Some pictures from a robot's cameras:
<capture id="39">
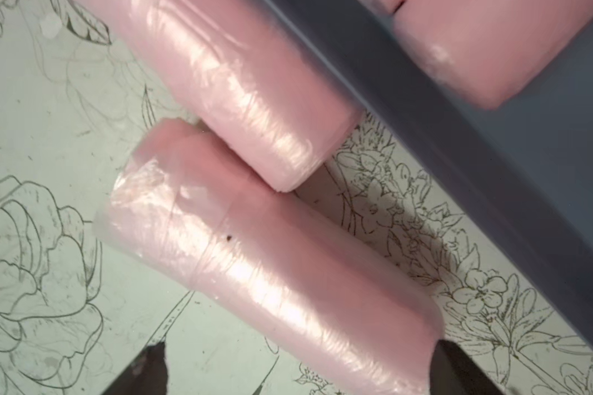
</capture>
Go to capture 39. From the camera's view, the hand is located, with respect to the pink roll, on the right.
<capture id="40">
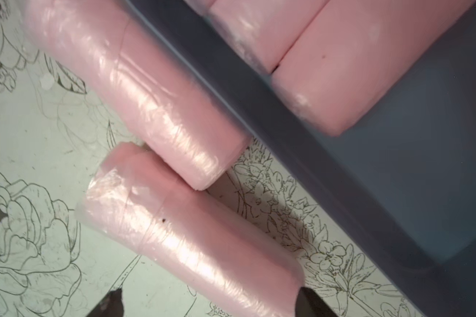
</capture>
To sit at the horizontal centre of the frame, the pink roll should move right.
